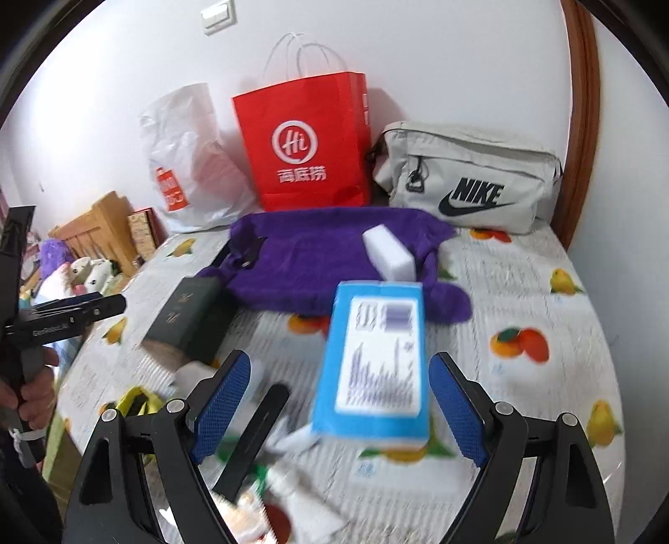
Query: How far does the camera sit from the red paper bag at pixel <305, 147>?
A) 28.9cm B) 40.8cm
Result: B)
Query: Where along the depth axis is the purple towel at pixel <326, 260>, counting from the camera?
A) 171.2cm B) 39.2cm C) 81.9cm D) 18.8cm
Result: B)
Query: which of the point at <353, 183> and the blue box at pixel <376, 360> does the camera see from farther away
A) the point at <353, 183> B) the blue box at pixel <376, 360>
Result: A)
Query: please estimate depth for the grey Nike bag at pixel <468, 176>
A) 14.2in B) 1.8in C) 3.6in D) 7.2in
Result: A)
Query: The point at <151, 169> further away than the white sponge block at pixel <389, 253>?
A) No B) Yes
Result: B)
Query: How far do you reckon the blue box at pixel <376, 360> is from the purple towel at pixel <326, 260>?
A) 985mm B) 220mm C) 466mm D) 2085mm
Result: B)
